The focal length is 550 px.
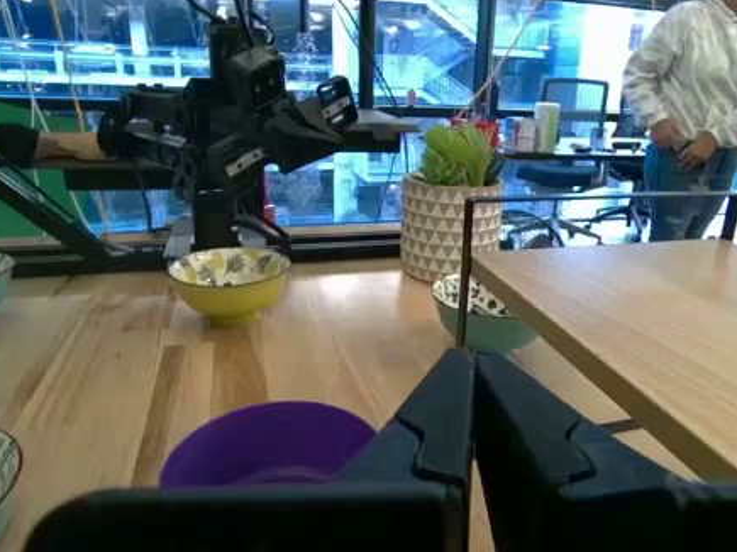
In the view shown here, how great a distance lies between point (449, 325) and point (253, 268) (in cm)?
24.6

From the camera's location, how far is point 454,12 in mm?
3414

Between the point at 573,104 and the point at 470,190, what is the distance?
333.7 centimetres

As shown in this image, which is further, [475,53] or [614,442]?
[475,53]

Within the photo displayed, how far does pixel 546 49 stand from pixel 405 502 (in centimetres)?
401.1

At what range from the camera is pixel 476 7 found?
11.234ft

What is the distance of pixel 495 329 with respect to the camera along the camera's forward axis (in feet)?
1.535

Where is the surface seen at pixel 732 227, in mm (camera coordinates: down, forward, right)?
(-34, 359, 255)

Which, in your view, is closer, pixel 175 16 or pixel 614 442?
pixel 614 442

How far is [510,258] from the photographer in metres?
0.316

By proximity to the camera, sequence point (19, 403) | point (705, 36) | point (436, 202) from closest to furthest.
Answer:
point (19, 403)
point (436, 202)
point (705, 36)

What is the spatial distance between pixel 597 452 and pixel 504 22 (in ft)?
12.737

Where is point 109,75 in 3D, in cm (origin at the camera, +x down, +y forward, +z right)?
(-108.9, 310.5, -139.5)

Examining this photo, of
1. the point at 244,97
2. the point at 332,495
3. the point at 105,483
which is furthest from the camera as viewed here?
the point at 244,97

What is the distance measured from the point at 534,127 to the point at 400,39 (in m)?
1.355

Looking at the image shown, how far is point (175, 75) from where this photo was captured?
3144mm

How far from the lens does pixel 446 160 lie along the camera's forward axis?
2.285 ft

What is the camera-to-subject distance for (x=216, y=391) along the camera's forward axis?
44.9cm

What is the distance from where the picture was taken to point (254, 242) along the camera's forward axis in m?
0.762

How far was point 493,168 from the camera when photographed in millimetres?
678

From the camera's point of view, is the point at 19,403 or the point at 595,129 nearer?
the point at 19,403

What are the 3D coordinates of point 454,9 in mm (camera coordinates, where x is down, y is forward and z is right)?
(-1685, 3408, 550)

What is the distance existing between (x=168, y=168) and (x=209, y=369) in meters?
0.361
